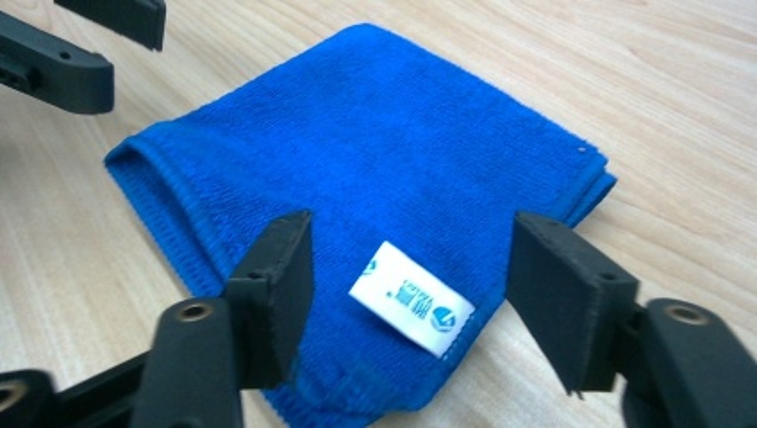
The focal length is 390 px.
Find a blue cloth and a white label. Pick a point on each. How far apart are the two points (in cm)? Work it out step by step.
Blue cloth: pixel (366, 136), depth ≈ 17.4 cm
White label: pixel (399, 289), depth ≈ 11.8 cm
Gap across the image ≈ 5.9 cm
Depth gap = 17.4 − 11.8 = 5.6 cm
Total distance = √(gap across the image² + depth gap²) = √(5.9² + 5.6²) = 8.1 cm
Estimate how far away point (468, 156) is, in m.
0.16
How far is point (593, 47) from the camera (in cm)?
22.0
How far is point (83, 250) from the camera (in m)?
0.17
